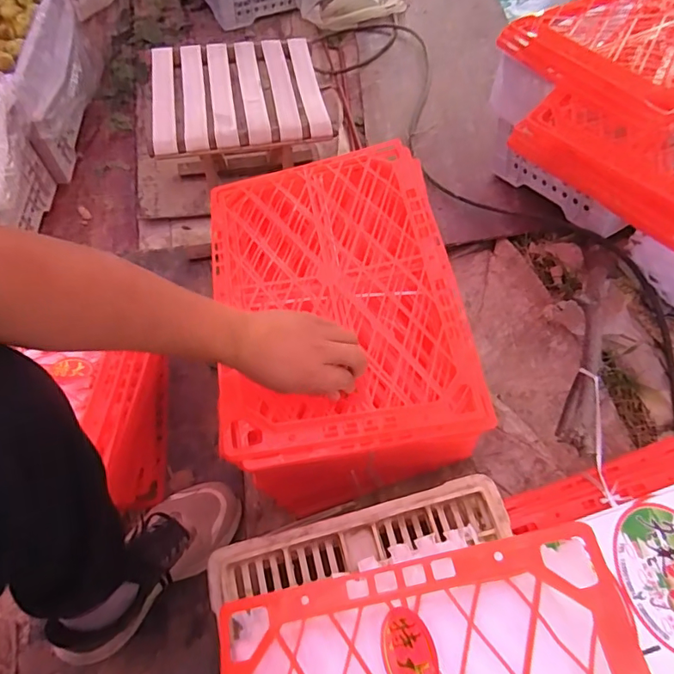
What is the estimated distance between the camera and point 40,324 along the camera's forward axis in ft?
1.152

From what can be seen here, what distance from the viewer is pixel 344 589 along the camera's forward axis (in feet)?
1.195

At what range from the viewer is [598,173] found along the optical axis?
59.9cm

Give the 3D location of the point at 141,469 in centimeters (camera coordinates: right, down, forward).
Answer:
(-30.3, 20.5, 74.8)

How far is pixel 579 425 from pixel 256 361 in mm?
369

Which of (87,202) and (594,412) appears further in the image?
(87,202)

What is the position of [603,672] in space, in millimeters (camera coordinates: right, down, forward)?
(170, 213, 307)

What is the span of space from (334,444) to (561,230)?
0.620 m

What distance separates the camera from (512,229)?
0.902m

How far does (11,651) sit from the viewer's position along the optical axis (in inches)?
26.11

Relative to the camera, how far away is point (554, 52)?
0.633 m

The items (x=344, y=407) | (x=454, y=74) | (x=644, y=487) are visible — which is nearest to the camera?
(x=344, y=407)

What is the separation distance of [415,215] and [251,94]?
0.405m

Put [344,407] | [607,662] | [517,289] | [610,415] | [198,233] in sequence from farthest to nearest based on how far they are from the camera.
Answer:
[198,233]
[517,289]
[610,415]
[344,407]
[607,662]

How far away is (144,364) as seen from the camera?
72.4 cm

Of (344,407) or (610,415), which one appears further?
(610,415)

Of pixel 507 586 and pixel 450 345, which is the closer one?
pixel 507 586

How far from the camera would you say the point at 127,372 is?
26.85 inches

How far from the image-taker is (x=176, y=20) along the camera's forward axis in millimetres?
1461

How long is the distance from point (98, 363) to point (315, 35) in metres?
1.193

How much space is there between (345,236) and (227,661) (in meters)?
0.483

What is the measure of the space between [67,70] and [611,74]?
3.649ft

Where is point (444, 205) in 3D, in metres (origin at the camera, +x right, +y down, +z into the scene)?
(0.217, -0.266, 0.981)
